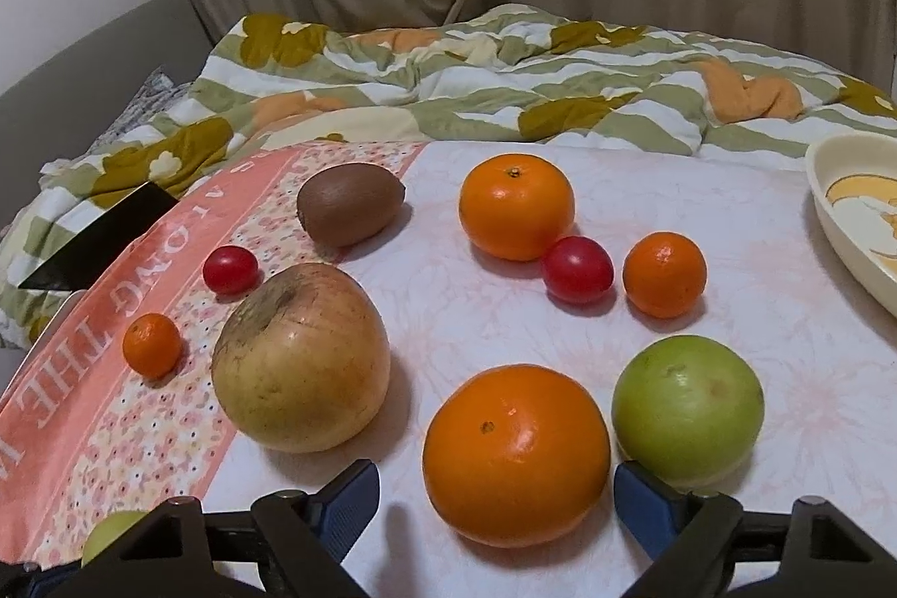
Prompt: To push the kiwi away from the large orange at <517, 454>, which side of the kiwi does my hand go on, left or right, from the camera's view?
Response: Right.

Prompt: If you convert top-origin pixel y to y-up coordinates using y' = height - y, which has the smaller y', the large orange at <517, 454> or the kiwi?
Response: The large orange.

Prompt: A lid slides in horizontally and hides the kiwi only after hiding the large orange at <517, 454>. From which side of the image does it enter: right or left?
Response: Right.

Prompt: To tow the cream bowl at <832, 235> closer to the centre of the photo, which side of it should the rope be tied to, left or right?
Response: Left.

